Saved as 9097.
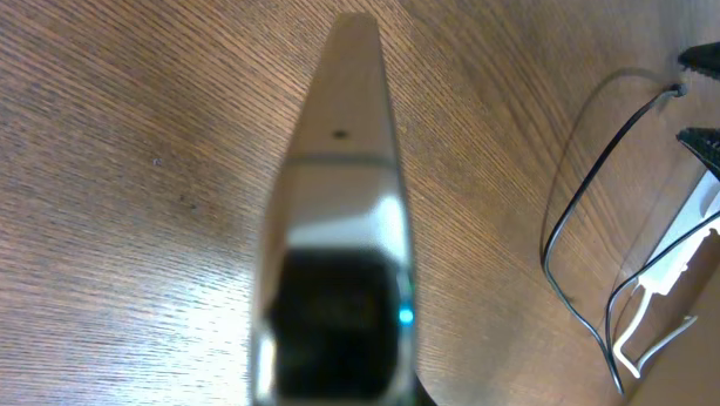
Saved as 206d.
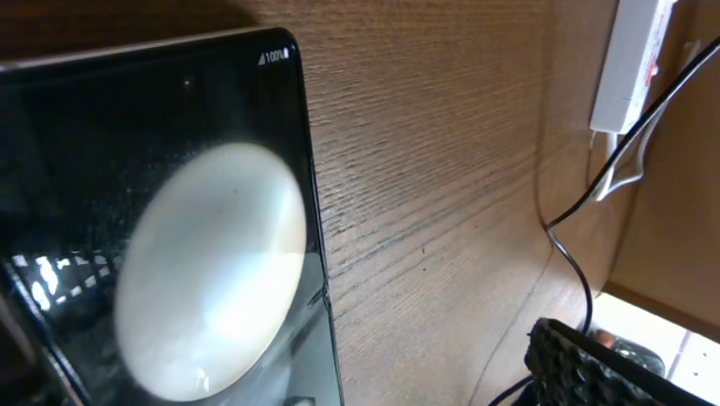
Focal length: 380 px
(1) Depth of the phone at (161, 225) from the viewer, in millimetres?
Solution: It's about 73 millimeters away.
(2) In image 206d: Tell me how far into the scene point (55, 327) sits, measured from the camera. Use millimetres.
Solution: Point (55, 327) sits about 63 millimeters away.
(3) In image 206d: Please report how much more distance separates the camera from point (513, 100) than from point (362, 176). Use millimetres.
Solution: by 67 millimeters
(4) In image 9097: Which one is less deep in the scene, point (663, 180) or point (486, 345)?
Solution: Going with point (486, 345).
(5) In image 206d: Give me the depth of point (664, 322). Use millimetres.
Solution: 678 millimeters, roughly.
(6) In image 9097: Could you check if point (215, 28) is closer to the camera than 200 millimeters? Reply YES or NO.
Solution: YES
